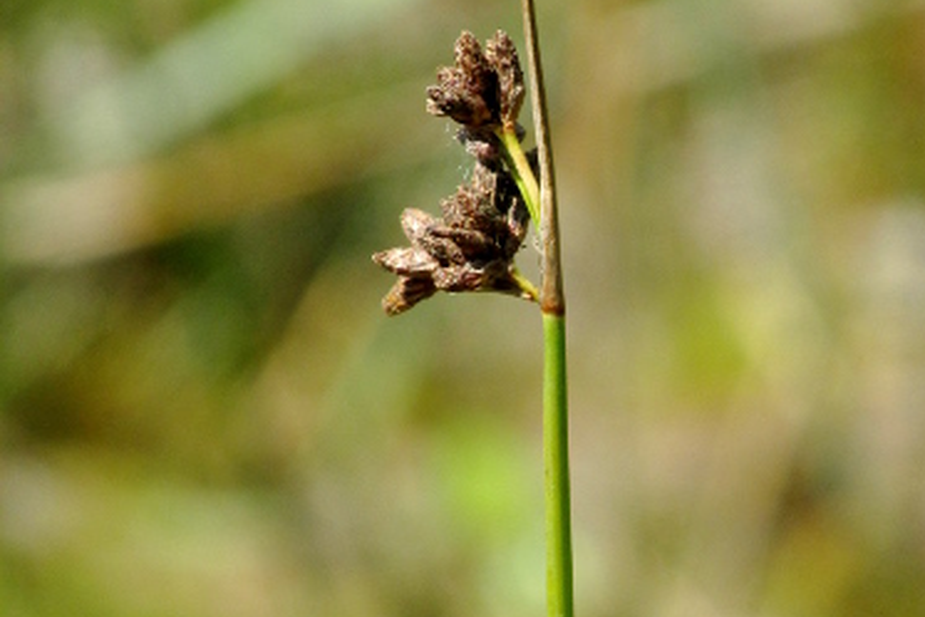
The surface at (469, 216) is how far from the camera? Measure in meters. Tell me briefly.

0.198 m or so.

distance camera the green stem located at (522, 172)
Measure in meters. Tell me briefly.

Approximately 0.194 m.

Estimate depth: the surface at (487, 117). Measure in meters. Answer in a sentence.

The surface at (487, 117) sits about 0.199 m away.

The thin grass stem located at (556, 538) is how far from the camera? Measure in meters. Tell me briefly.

About 0.179 m from the camera.

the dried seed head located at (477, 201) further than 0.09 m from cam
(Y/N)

Y

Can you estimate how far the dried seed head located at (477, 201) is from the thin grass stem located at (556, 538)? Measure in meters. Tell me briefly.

Straight line: 0.032 m.

